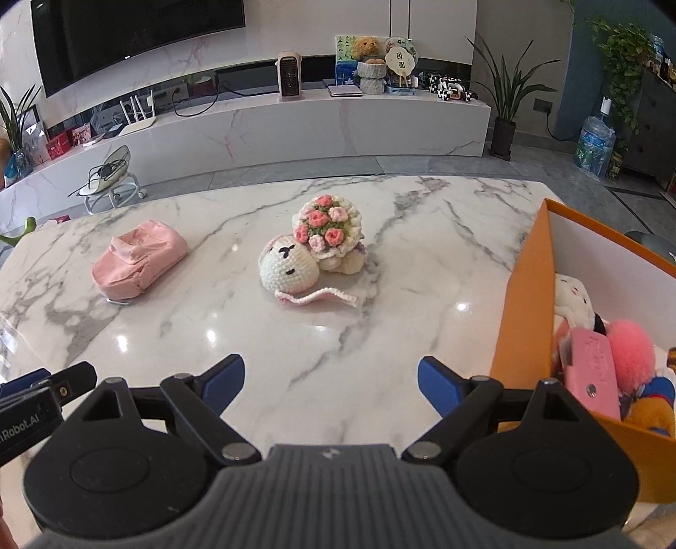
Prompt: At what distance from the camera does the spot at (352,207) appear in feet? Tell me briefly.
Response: The spot at (352,207) sits 1.0 ft from the camera.

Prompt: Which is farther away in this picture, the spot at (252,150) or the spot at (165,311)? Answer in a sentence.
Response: Looking at the spot at (252,150) and the spot at (165,311), the one further back is the spot at (252,150).

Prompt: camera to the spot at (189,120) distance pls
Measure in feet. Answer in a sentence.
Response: Judging by eye, the spot at (189,120) is 4.0 ft from the camera.

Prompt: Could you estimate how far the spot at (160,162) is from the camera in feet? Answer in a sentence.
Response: The spot at (160,162) appears at a camera distance of 4.3 ft.

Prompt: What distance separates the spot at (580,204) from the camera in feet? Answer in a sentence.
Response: In this image, the depth of the spot at (580,204) is roughly 4.2 ft.

